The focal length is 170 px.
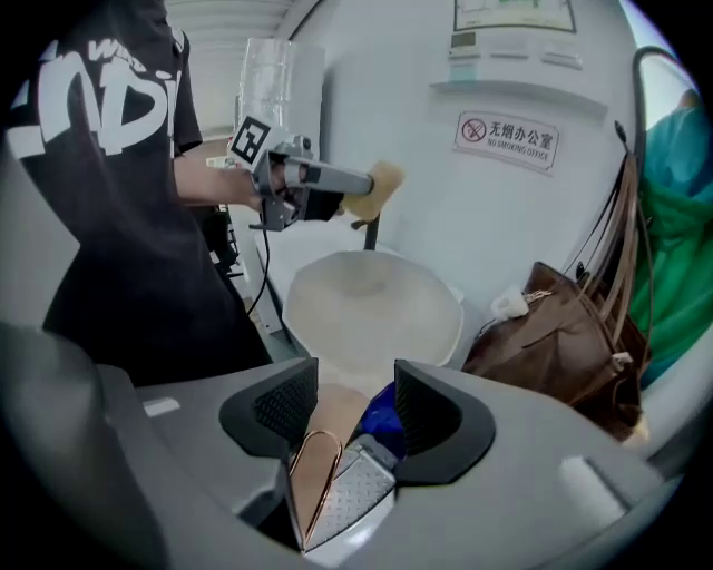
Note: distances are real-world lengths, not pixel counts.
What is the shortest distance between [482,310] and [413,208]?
1.237 ft

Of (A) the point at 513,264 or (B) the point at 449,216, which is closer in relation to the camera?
(A) the point at 513,264

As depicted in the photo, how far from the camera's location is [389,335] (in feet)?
1.052

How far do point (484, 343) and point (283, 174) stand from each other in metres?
0.481

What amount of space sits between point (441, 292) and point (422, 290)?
1.84 inches

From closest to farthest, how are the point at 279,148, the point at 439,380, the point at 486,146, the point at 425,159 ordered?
the point at 439,380 < the point at 279,148 < the point at 486,146 < the point at 425,159

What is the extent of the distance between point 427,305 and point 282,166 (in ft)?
1.160

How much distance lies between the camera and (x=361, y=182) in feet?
0.574

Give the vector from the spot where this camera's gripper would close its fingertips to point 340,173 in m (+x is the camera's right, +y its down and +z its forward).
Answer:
(-0.013, -0.171, 0.062)

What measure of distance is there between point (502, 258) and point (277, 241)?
762mm

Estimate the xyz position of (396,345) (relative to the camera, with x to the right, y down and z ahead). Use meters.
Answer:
(0.070, 0.123, 0.295)

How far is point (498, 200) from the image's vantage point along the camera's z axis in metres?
0.308

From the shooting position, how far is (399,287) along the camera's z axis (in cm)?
40.3

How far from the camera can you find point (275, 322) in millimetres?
1188

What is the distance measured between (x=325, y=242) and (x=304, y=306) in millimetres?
413

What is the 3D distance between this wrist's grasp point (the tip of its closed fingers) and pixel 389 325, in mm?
252

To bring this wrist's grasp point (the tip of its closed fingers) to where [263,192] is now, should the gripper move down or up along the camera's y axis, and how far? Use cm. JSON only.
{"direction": "up", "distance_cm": 15.7}

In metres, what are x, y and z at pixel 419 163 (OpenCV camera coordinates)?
(0.187, -0.355, 0.436)

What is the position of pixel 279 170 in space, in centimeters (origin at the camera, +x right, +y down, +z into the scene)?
(-9.6, -13.2, 17.2)

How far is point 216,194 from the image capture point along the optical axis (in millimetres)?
190

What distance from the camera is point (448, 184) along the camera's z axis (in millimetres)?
395

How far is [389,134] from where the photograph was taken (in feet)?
1.528

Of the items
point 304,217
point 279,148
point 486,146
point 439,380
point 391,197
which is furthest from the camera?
point 391,197

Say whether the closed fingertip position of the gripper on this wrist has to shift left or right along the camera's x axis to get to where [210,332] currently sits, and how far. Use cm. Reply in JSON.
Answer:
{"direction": "left", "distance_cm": 20.2}

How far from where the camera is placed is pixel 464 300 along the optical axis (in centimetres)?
45.2

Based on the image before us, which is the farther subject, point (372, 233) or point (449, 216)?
point (372, 233)

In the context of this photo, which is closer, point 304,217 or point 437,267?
point 304,217
